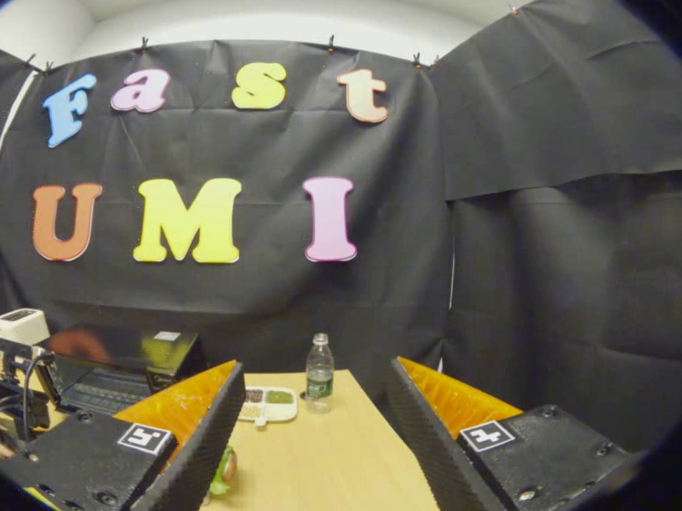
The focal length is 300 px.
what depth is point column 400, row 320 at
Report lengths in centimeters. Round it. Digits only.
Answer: 101
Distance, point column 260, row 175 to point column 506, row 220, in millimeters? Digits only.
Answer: 807
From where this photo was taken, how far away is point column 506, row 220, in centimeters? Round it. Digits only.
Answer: 80
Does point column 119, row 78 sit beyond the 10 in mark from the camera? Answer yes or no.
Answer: Yes.
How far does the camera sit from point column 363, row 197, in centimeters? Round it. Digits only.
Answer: 98
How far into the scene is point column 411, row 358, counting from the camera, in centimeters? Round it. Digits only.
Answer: 103
